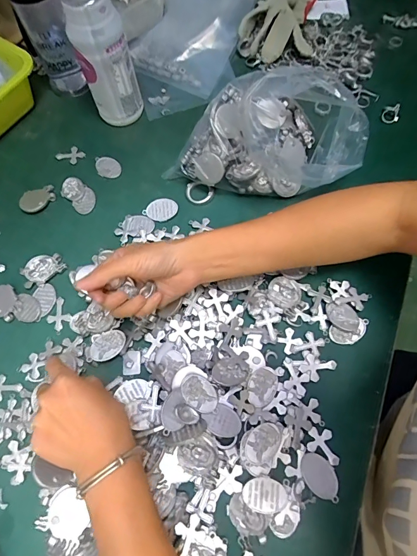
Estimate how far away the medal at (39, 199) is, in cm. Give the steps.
Opposite edges: (18, 205), (55, 196)
Real span ≈ 5.2 cm
Span in the image = √((55 - 18)² + (205 - 196)²) = 38 px
Focal length ≈ 360 px
Distance from the camera = focal length · real span / span in the image = 360 · 5.2 / 38 = 49.3 cm
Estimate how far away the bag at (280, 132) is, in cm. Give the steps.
Opposite edges: (189, 135), (369, 135)
Real span ≈ 22.4 cm
Span in the image = 369 - 189 = 180 px
Distance from the camera = focal length · real span / span in the image = 360 · 22.4 / 180 = 44.8 cm
